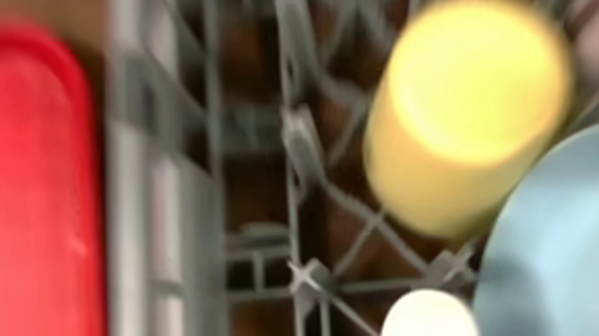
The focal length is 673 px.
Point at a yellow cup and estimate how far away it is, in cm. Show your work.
Position in the image: (467, 99)
Endpoints: (392, 52), (532, 164)
Apparent span = √((532 - 392)² + (164 - 52)²) = 179 px
Physical span ≈ 5.7 cm
Depth = focal length · physical span / apparent span = 673 · 5.7 / 179 = 21.4 cm
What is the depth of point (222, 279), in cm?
30.0
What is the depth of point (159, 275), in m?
0.241
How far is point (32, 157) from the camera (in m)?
0.335
